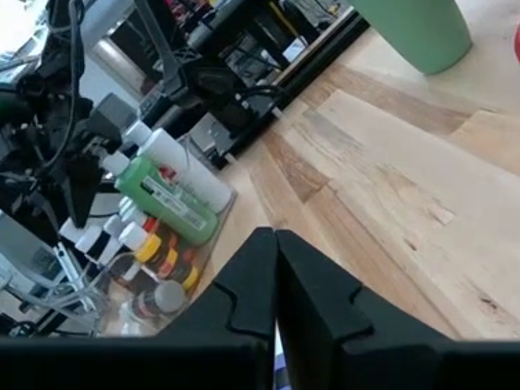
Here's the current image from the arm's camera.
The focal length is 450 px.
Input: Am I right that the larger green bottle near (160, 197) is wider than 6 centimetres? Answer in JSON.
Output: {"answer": false}
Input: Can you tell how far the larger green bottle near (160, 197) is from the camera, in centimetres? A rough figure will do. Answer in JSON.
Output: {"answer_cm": 58}
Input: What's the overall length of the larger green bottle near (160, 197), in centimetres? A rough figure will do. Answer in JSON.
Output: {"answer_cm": 17}
